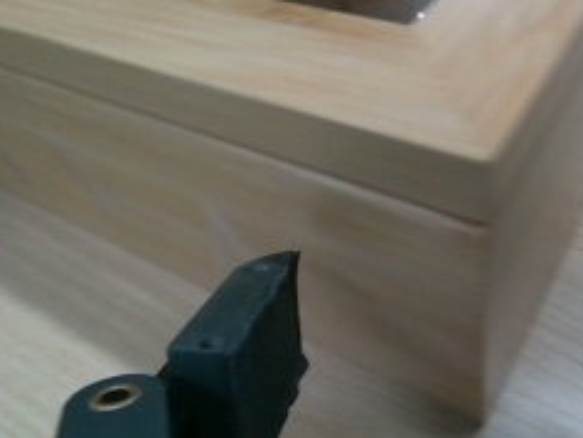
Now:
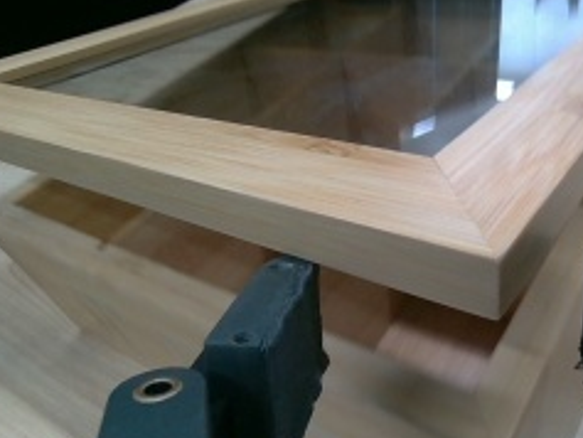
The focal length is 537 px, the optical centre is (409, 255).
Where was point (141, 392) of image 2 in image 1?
on the gripper
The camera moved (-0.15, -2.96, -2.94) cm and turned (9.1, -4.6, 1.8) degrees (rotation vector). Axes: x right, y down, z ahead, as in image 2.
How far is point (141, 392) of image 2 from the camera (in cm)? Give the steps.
In image 1: it moves with the camera, so can't triangulate
Depth ≈ 6.4 cm
